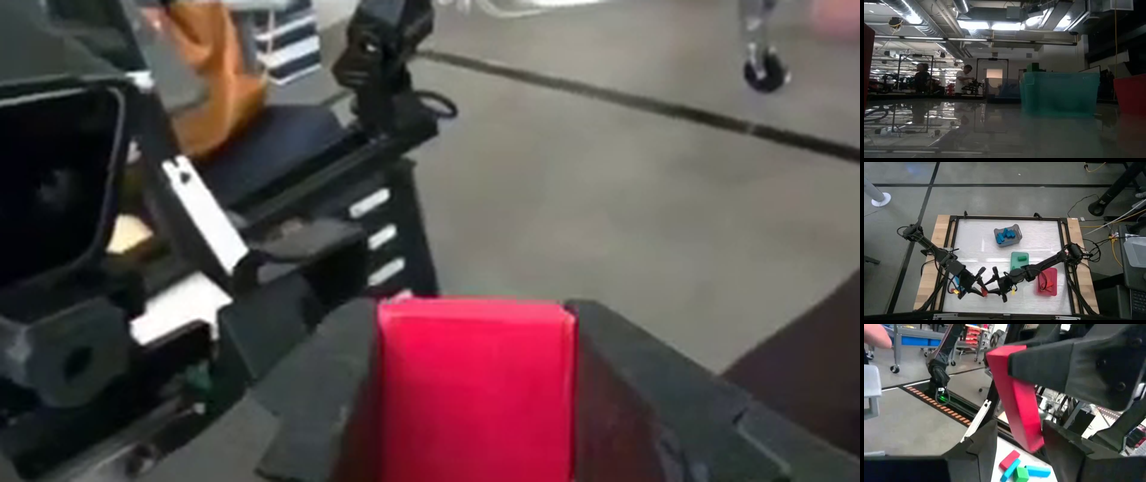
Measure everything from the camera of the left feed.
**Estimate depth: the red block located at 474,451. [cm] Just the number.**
9.7

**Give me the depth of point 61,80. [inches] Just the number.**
5.3

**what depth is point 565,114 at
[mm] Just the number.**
2467

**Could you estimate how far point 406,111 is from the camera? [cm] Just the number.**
78.3

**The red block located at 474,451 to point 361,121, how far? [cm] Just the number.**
71.8

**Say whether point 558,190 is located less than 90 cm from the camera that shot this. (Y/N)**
N

